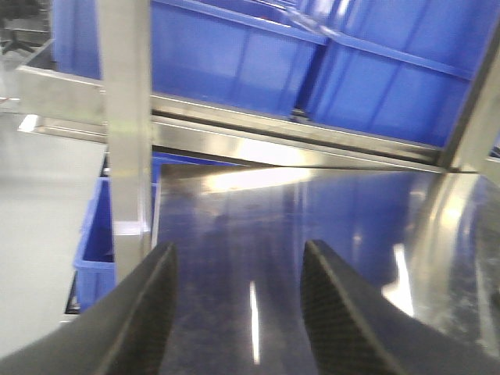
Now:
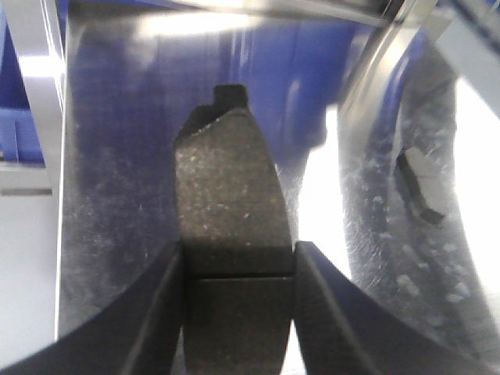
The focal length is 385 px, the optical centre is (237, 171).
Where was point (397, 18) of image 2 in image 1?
[454, 165]
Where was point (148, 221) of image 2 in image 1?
[230, 358]
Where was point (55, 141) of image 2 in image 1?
hidden
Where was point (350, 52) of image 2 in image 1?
[413, 196]
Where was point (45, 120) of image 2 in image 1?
[125, 270]
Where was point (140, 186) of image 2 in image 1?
[221, 320]
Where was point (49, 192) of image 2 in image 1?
hidden
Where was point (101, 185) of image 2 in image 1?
[184, 319]
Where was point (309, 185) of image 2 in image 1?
hidden
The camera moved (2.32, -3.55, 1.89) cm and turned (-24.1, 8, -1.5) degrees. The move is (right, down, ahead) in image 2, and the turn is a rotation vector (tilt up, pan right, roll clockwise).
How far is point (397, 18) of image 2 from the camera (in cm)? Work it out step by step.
Same point in image 1: (454, 165)
Lens distortion: small
Without the rotation = (454, 165) rotated by (24.1, -8, 1.5) degrees = (406, 3)
Shift in y = 3 - 18 = -15 px
Pixels from centre = 3 - 171 = -168 px
Depth = (focal length · move down - pixels from centre · move ahead) / shift = (385 · (-3.55) - (-168) · 1.89) / (-15) = (-1366.75 - (-317.52)) / (-15) = -1049.23 / (-15) = 69.9 cm
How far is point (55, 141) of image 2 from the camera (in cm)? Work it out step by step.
Same point in image 1: hidden, so can't triangulate
Depth by eye ≈ 69.1 cm
